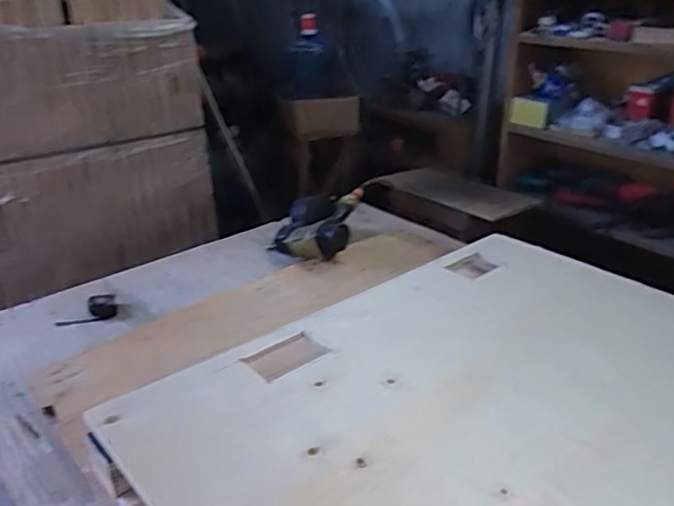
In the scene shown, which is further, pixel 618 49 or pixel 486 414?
pixel 618 49

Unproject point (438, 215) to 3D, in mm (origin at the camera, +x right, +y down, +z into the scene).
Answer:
(376, -139, 2163)

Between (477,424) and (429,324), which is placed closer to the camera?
(477,424)

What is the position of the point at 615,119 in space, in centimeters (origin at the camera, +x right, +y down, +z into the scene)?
(100.7, -48.4, 211.9)

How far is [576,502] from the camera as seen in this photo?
755 mm

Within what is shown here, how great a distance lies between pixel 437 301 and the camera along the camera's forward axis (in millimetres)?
1228

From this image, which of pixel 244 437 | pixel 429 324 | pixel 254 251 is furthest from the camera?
pixel 254 251

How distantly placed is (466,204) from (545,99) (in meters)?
0.540

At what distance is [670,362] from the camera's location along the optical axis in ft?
3.292

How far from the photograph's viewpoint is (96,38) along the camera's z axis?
75.05 inches

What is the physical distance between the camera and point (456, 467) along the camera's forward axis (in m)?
0.800

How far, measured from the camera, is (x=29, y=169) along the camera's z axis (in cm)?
186.3

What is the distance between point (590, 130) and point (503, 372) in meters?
1.427

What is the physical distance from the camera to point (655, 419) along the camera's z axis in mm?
889

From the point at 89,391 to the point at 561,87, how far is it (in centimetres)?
193.7

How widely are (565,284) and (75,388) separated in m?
1.022

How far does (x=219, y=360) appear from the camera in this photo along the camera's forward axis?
39.68 inches

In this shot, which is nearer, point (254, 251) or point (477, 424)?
point (477, 424)

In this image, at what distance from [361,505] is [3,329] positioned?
0.968 metres

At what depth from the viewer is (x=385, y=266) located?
1531 mm

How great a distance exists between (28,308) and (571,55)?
1967mm

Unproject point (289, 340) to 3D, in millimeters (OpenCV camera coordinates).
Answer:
(-88, 163, 1089)

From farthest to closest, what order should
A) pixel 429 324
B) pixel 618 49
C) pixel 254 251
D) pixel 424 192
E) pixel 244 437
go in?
pixel 424 192 → pixel 618 49 → pixel 254 251 → pixel 429 324 → pixel 244 437
